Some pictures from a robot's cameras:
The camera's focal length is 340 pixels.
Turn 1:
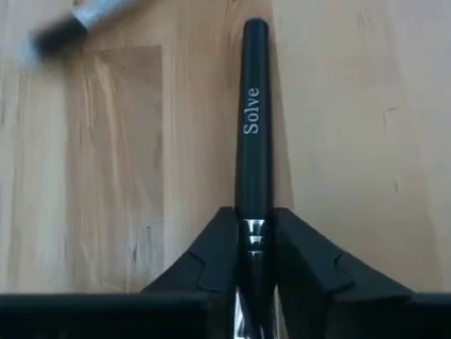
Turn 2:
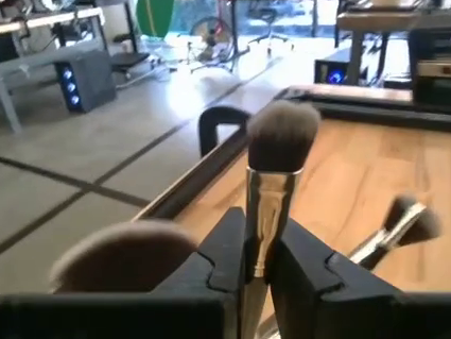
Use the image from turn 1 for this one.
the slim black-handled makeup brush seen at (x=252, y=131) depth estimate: 4.0 in
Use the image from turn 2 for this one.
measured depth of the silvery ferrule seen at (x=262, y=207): 3.0 in
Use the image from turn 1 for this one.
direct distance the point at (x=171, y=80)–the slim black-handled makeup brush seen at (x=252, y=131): 1.4 in
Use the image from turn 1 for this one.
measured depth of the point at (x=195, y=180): 4.3 in
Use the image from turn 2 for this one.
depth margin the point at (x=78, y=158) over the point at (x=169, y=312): 92.7 in
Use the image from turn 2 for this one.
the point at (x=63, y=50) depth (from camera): 125.9 in
